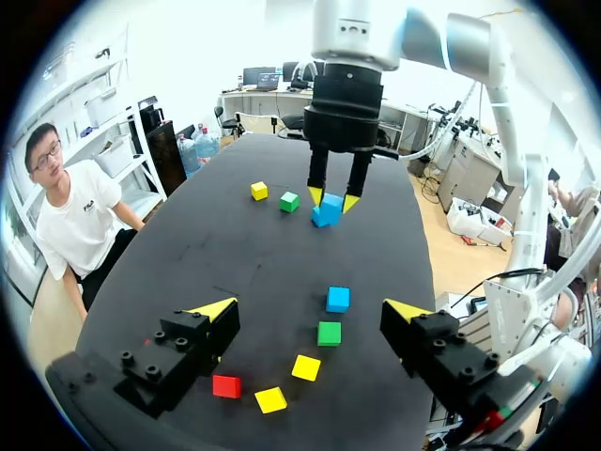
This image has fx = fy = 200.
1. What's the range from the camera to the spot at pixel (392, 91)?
2.071 m
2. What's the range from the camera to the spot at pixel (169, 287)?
0.284 m
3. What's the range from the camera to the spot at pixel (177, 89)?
1.463 m
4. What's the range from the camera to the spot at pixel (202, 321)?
0.065 m
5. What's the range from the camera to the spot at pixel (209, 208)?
0.435 m
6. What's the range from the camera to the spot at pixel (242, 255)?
0.352 m
